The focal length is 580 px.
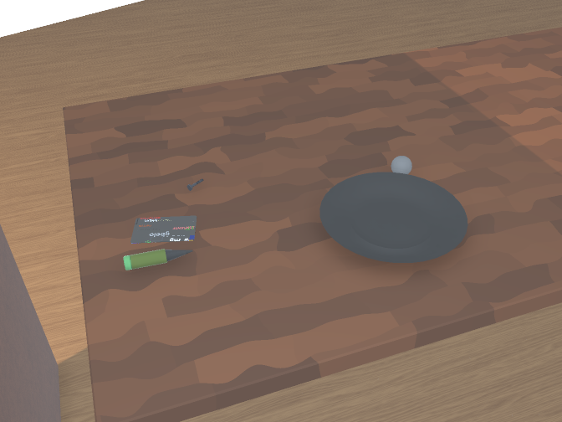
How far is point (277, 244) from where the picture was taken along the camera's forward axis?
77.8 cm

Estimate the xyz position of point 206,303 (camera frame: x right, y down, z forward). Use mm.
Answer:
(-89, 111, 695)

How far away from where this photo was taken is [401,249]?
75.5cm

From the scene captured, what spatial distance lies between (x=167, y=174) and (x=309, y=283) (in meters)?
0.32

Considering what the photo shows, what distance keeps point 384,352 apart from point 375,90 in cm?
62.2

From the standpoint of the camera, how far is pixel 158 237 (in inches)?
31.17

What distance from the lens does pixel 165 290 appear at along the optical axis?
71.3cm

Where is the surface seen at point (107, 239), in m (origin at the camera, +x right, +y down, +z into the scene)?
(-0.236, 0.039, 0.791)

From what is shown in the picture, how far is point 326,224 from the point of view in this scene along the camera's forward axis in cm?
78.0

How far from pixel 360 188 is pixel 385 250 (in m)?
0.14

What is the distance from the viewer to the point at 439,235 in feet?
2.53

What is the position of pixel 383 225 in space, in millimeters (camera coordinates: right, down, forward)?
(142, 20, 798)

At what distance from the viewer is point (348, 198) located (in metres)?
0.84

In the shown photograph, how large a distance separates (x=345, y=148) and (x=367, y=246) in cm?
25.7

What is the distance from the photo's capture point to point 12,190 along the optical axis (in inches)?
83.42

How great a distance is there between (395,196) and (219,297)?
1.022ft

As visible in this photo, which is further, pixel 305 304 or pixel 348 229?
pixel 348 229

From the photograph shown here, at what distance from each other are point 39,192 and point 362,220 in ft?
5.35

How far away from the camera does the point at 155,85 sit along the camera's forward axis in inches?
109.45
